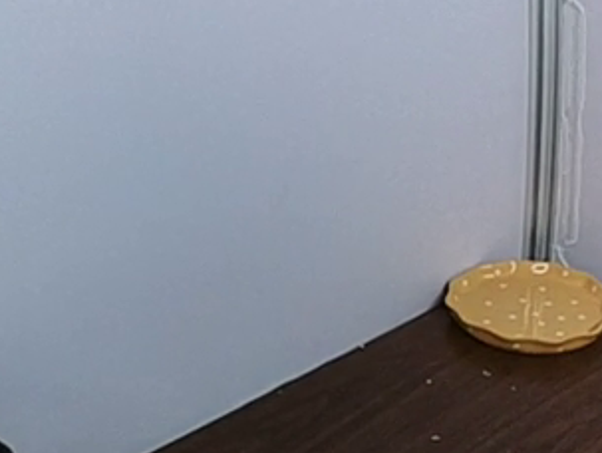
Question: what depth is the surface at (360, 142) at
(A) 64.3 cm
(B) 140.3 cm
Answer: (A) 64.3 cm

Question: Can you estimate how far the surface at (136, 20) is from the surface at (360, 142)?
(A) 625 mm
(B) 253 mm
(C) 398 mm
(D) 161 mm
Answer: (B) 253 mm

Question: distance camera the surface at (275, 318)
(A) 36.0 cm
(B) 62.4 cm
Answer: (B) 62.4 cm

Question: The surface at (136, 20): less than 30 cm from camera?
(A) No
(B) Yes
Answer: (A) No

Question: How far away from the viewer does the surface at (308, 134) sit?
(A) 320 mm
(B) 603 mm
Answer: (B) 603 mm

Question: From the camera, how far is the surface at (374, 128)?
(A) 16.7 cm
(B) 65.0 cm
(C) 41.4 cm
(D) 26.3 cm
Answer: (B) 65.0 cm

